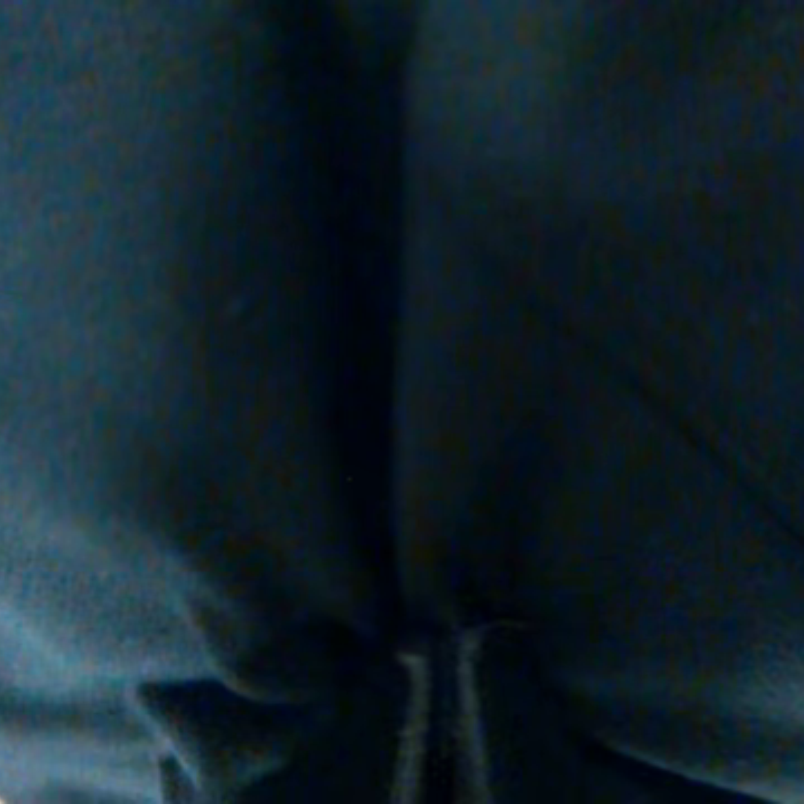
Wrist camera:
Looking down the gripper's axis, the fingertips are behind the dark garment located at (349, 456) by 1.5 centimeters.
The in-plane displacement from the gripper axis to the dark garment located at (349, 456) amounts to 1.3 centimeters left and 2.3 centimeters up.
